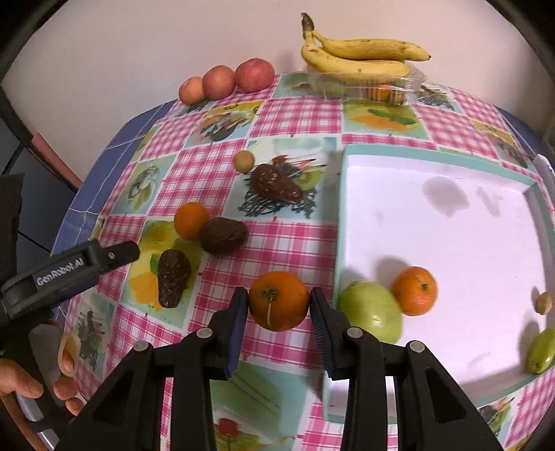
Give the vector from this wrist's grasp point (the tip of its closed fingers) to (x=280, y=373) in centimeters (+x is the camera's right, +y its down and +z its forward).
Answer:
(0.2, 6.8, 1.2)

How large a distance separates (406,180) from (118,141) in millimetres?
709

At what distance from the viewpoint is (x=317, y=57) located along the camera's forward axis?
21.2 cm

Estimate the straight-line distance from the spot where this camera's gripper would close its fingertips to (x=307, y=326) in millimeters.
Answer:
46

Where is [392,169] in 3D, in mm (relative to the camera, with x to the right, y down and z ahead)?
(120, -72, 189)

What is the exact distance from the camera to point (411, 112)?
225mm

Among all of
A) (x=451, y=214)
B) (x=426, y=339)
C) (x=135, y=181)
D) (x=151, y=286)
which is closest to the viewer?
(x=426, y=339)

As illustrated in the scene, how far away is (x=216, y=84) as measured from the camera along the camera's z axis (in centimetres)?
32.9

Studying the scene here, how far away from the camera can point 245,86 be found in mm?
325

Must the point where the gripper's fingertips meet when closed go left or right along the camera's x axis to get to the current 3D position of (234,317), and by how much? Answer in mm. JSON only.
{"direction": "left", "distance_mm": 19}

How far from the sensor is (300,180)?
0.710ft

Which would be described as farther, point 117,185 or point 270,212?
point 117,185

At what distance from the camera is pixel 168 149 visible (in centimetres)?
31.4

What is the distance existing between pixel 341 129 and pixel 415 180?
0.110 metres

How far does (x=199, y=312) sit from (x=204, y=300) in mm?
12

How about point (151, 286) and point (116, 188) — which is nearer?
point (151, 286)

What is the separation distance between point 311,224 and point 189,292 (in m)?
0.134

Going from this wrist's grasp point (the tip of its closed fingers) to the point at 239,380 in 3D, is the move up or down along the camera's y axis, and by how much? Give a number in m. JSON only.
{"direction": "down", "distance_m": 0.079}

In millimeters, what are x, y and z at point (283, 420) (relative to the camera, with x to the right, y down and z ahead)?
(5, 142, 121)

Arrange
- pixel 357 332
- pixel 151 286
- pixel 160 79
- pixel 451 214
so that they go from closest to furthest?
pixel 357 332 → pixel 451 214 → pixel 151 286 → pixel 160 79

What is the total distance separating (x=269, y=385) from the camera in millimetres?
138

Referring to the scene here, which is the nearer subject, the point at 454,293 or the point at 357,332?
the point at 357,332

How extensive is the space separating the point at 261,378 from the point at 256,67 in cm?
45.3

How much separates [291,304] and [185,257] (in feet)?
0.403

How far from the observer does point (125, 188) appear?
30.9 cm

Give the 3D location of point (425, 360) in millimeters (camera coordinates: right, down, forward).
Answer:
(53, 44, 53)

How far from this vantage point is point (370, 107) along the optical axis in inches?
9.64
